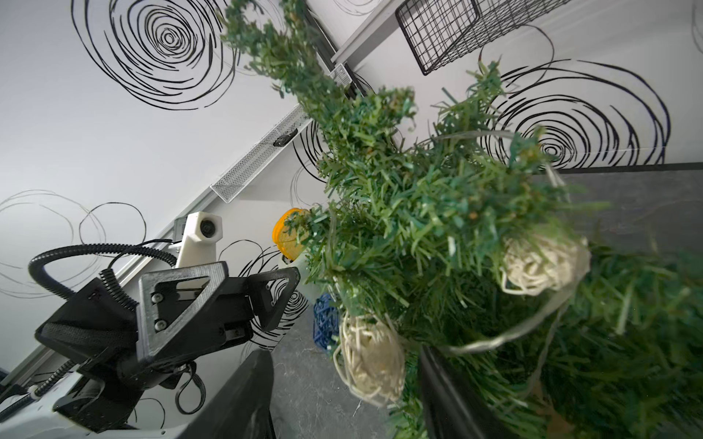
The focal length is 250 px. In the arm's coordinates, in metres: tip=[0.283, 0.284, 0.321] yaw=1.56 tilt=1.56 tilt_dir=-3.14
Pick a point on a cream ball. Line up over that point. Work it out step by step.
Cream ball: at (370, 361)
Going straight down, the gripper lands at: (354, 366)
Gap right in the picture ≈ 0.006 m
Gap up in the picture ≈ 0.001 m
Picture right, in the arm's axes = (cos(yaw), sin(yaw)) = (cos(1.56), sin(1.56)) = (0.011, 1.000)
Picture up, in the arm's axes = (-sin(yaw), cos(yaw)) = (-1.000, 0.011)
Move = gap right * picture right + gap up * picture up = 0.006 * (0.011, 1.000) + 0.001 * (-1.000, 0.011) = (-0.001, 0.006) m
New position = tip + move = (0.283, 0.284) + (-0.001, 0.006) = (0.282, 0.290) m
Length of the move = sqrt((-0.001)^2 + 0.006^2) = 0.006 m
Lined up already (within 0.02 m)? 0.006 < 0.02, so yes
